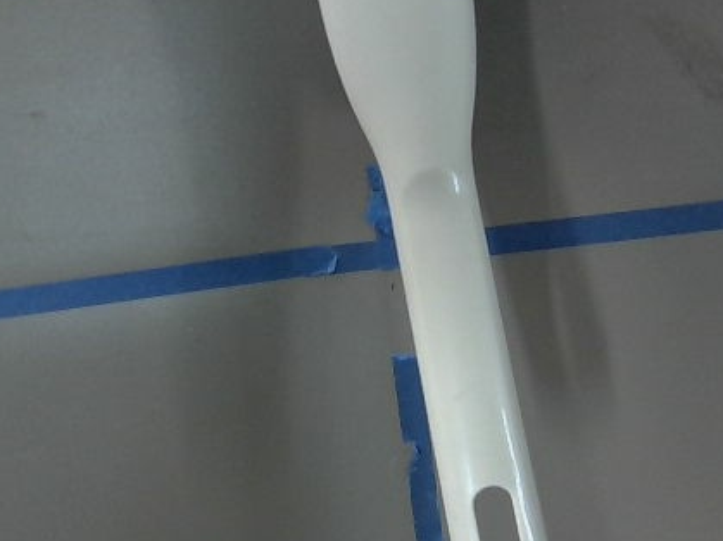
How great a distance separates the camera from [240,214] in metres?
0.268

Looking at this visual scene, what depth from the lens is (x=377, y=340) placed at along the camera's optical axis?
10.91 inches

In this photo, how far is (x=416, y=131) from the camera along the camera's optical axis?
0.649 ft

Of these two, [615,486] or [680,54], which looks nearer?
[680,54]

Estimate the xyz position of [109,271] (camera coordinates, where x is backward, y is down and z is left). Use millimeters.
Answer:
(-276, 0, 84)

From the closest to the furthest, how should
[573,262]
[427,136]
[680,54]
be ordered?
[427,136] < [680,54] < [573,262]

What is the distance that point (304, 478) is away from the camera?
293 mm

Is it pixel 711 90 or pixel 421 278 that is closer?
pixel 421 278

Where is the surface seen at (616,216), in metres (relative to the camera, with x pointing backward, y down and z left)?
(-0.260, -0.018, -0.085)

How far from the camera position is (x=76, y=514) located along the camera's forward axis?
0.303 metres

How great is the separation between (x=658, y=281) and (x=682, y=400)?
4.6 centimetres

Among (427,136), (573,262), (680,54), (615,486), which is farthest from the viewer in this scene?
(615,486)

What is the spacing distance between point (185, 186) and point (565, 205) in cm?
12.4

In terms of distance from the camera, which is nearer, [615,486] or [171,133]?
[171,133]

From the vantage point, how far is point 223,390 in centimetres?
28.6

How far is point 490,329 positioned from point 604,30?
0.109 m

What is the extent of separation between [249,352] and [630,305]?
0.435 ft

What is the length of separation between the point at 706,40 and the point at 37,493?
0.279 metres

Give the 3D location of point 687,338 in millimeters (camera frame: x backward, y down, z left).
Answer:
(-271, 24, -113)

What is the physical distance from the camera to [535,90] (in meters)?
0.251

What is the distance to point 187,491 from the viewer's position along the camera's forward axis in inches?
11.72

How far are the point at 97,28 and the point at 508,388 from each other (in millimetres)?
167

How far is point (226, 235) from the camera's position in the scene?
27.0 centimetres
